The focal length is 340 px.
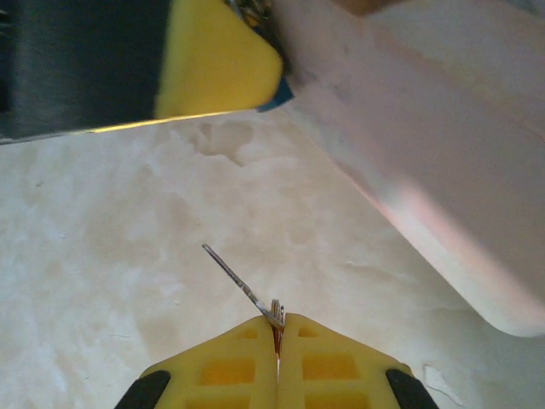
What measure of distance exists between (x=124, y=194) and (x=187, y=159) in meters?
0.049

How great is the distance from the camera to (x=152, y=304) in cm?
18.2

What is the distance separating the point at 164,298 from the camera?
18.1cm

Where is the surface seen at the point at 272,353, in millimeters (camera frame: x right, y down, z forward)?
(0, 31, 71)

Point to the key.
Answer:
[237,279]

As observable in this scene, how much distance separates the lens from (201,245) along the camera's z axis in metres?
0.184

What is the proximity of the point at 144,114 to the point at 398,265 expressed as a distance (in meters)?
0.118

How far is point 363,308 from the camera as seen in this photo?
0.145 metres

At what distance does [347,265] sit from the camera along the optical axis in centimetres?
15.3

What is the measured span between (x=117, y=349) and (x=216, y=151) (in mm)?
124

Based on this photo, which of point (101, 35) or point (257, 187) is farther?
point (257, 187)

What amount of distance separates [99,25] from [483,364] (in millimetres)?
160

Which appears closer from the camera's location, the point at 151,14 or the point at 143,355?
the point at 151,14

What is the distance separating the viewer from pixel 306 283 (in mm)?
157

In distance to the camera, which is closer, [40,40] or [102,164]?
[40,40]

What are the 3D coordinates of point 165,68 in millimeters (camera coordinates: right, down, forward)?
(-25, -33, 78)

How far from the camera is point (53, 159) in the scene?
0.835ft

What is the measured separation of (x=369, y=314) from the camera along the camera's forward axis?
0.143m
